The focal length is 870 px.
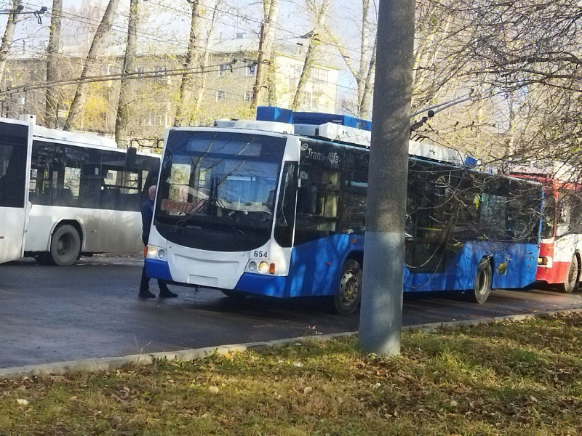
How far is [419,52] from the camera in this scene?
43.3 ft

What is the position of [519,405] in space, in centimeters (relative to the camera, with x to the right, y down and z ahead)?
(194, 160, 743)

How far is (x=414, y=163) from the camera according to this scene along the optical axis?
15.2m

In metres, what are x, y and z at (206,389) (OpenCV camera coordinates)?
(-0.69, 1.42, 7.19)

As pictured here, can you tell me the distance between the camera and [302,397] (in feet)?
23.4

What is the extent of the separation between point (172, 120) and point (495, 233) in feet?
75.6

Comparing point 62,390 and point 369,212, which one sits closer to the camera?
point 62,390

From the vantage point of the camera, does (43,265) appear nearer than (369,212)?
No

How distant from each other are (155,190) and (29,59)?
843 inches

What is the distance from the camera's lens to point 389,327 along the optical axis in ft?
30.2

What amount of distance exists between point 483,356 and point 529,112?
3735 mm

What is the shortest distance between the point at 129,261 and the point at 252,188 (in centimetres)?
1143

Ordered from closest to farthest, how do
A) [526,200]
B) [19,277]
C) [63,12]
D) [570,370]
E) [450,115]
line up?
[570,370]
[526,200]
[19,277]
[450,115]
[63,12]

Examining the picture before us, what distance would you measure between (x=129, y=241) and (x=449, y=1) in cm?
1294

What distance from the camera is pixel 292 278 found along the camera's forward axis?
42.7ft

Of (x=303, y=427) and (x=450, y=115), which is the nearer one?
(x=303, y=427)

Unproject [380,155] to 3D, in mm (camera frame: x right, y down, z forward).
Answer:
(943, -658, 9219)

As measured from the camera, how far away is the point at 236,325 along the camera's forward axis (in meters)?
12.1

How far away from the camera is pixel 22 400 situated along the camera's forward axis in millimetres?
6316

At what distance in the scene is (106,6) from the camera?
3191 cm

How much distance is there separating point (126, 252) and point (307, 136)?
31.4ft

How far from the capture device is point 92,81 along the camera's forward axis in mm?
23344

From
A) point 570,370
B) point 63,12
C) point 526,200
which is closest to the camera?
point 570,370
